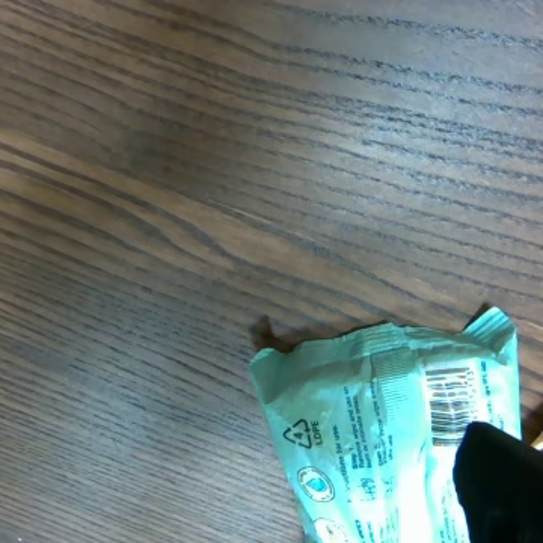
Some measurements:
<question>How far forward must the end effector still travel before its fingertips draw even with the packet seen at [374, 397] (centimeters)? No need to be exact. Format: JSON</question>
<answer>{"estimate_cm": 5}</answer>
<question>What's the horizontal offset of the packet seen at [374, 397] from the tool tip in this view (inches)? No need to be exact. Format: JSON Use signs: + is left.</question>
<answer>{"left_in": -2}</answer>
